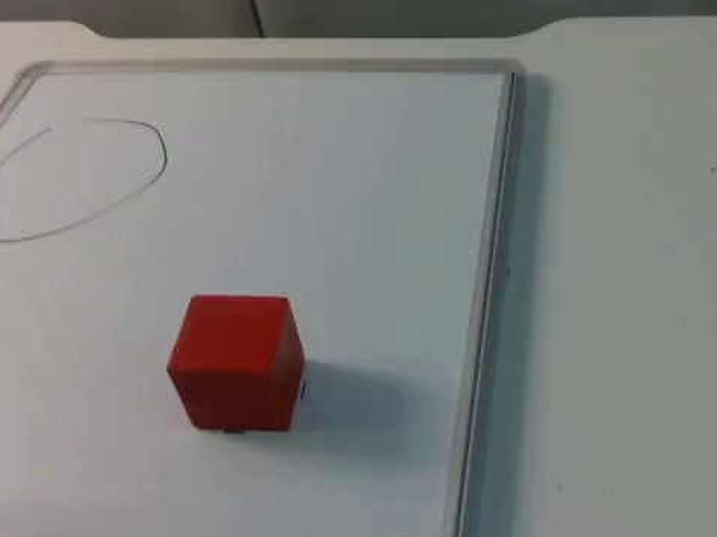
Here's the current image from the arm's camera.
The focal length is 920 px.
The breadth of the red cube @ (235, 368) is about 2.7in.
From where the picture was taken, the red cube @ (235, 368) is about 17.2in away.
